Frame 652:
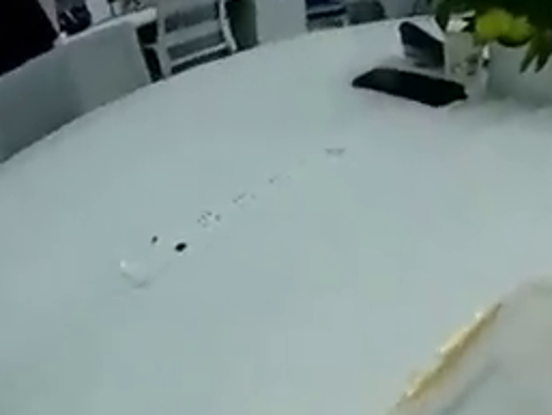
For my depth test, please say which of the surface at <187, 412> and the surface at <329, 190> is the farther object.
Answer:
the surface at <329, 190>
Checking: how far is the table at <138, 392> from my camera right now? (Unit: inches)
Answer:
roughly 11.0 in
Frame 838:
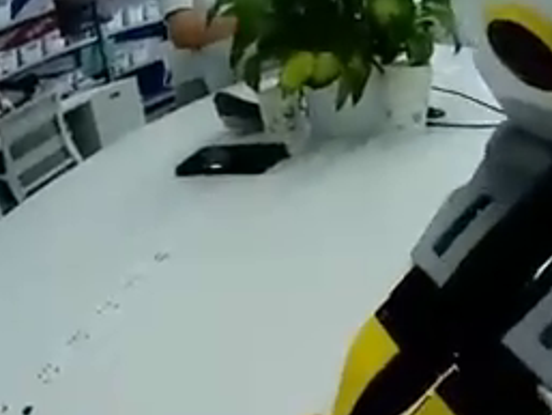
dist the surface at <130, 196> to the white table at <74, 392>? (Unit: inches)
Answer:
roughly 15.3 in
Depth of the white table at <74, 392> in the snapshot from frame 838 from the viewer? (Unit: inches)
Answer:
roughly 12.7 in
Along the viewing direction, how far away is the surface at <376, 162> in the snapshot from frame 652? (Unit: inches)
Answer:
roughly 19.0 in
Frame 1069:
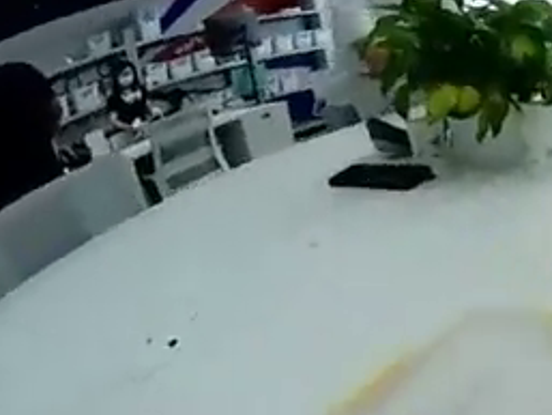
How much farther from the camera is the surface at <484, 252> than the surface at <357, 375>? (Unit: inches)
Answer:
roughly 4.8 in
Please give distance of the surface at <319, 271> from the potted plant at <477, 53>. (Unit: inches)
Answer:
roughly 16.2 in
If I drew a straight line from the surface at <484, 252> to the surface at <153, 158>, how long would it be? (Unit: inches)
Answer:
roughly 117.6 in
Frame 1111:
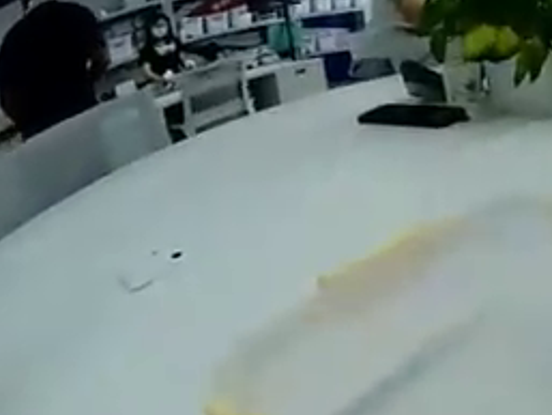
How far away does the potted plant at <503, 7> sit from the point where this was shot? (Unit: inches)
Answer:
roughly 22.3 in
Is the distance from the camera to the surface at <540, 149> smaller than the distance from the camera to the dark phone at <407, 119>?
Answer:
yes
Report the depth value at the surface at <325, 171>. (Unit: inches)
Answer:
roughly 20.7 in
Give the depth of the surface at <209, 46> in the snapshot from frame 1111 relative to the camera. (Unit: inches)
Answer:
roughly 196.1 in
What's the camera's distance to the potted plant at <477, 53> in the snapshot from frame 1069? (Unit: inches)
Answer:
roughly 24.0 in
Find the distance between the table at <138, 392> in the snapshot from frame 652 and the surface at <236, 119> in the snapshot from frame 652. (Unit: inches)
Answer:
roughly 17.4 in
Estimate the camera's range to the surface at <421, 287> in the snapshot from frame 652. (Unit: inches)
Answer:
roughly 12.4 in
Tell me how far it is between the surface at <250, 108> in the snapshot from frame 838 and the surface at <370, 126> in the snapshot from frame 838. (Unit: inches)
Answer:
roughly 8.7 in
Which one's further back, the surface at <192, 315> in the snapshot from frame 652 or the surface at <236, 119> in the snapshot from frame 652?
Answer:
the surface at <236, 119> in the snapshot from frame 652
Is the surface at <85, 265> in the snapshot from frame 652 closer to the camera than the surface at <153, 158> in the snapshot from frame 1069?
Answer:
yes
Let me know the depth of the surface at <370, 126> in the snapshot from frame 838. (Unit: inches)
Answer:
roughly 26.3 in
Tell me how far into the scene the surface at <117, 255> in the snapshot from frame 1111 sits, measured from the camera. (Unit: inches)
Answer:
roughly 18.4 in
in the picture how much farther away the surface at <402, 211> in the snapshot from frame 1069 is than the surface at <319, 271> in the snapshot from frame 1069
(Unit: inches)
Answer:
roughly 4.3 in
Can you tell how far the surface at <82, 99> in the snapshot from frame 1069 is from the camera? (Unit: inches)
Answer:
roughly 194.2 in
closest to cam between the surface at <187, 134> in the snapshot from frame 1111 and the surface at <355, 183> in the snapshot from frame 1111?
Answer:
the surface at <355, 183> in the snapshot from frame 1111
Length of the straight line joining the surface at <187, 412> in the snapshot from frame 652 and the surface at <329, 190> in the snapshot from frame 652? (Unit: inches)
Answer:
roughly 10.0 in
